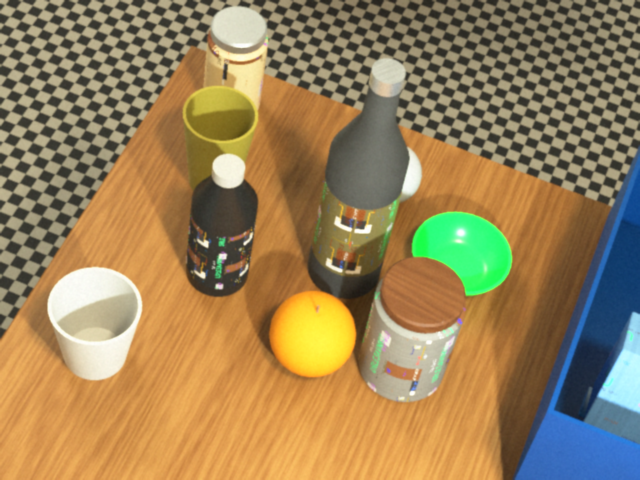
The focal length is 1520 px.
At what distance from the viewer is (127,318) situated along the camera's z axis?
145.6cm

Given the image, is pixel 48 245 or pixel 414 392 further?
pixel 48 245

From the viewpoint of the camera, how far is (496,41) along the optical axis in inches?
119.08

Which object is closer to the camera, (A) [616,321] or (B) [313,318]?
(B) [313,318]

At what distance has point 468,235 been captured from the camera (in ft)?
5.258

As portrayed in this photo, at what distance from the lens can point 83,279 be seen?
1439mm

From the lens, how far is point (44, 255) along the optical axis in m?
2.593

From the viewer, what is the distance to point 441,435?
1470 mm

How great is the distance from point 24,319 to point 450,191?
0.478 meters

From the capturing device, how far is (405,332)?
139.1cm

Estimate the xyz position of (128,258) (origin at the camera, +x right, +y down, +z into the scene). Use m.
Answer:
(-0.195, 0.019, 1.549)

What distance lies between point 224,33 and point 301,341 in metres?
0.352

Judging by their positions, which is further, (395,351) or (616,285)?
(616,285)

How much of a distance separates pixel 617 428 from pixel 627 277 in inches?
10.05

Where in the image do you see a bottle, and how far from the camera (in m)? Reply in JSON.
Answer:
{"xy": [361, 191], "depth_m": 1.410}

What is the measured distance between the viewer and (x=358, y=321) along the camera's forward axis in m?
1.536

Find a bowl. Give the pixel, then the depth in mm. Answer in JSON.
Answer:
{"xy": [465, 249], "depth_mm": 1601}

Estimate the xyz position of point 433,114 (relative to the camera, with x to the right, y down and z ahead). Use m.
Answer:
(0.215, -0.238, 2.889)

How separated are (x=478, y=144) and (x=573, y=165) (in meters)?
0.182
